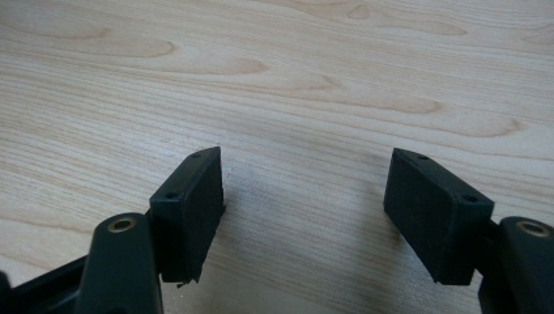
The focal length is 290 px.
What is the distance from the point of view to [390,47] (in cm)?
14.9

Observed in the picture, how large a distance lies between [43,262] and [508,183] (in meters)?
0.175

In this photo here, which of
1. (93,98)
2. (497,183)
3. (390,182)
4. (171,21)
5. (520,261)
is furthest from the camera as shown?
(171,21)

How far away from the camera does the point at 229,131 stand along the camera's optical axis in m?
0.125

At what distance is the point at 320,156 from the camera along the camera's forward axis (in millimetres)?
118

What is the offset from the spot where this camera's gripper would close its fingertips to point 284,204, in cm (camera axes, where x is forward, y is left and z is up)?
(-0.4, 0.6, -1.2)

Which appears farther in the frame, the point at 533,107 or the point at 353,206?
the point at 533,107

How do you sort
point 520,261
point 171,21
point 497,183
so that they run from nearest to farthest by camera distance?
point 520,261, point 497,183, point 171,21

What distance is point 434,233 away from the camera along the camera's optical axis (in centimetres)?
7.0

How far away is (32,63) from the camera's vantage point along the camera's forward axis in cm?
14.6

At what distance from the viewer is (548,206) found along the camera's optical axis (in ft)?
0.349

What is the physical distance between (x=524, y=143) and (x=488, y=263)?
8.7 cm

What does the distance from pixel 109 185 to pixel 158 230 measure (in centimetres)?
6.3

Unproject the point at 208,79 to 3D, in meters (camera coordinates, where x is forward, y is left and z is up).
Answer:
(0.140, 0.034, 0.038)

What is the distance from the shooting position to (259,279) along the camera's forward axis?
0.313 ft

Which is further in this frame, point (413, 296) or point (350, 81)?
point (350, 81)

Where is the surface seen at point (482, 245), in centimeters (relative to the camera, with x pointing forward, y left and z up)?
(6.4, -4.7, -2.0)

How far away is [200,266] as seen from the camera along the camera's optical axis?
0.072 meters

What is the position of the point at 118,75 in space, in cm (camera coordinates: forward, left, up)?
(14.1, 7.9, 4.1)

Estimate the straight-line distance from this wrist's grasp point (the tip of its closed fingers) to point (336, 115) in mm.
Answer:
35

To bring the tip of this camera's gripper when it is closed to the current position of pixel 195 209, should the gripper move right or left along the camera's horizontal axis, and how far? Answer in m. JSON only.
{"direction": "left", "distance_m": 0.029}

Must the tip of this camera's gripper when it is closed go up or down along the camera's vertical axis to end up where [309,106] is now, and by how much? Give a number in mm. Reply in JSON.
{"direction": "up", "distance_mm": 30}

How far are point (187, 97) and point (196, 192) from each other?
7.6 centimetres

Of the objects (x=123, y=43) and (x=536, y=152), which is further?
(x=123, y=43)

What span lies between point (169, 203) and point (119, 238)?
0.012 meters

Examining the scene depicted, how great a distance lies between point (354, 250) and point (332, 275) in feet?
0.039

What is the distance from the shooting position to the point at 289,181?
113 mm
